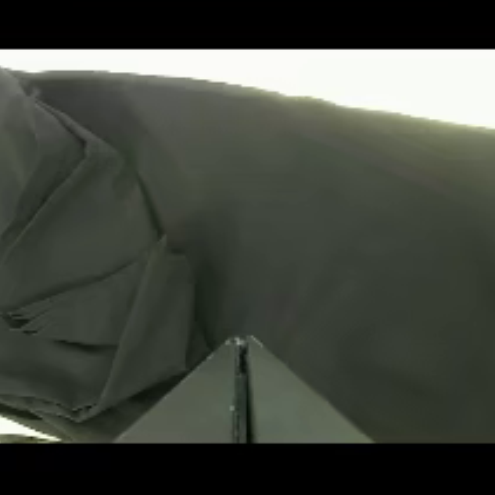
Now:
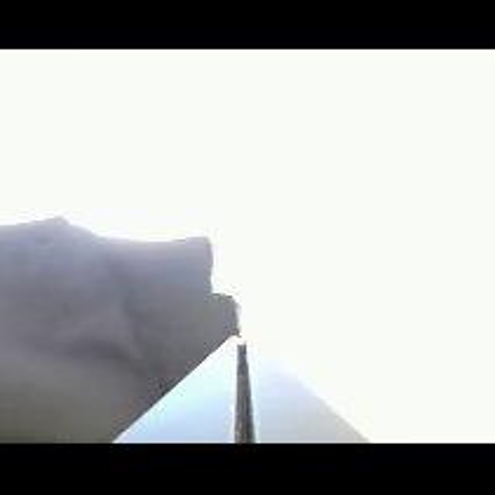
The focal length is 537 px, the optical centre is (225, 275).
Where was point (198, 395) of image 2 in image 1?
on the gripper
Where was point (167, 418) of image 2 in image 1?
on the gripper
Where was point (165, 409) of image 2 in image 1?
on the gripper
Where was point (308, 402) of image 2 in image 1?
on the gripper
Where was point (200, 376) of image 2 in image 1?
on the gripper
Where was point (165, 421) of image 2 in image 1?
on the gripper
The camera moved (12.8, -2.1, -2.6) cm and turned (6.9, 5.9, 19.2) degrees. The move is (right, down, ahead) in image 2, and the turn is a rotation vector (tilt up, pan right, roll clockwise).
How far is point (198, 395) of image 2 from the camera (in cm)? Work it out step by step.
Match in image 1: it moves with the camera, so can't triangulate
Depth: about 12.3 cm
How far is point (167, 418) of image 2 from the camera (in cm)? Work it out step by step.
Match in image 1: it moves with the camera, so can't triangulate
Depth: about 11.0 cm
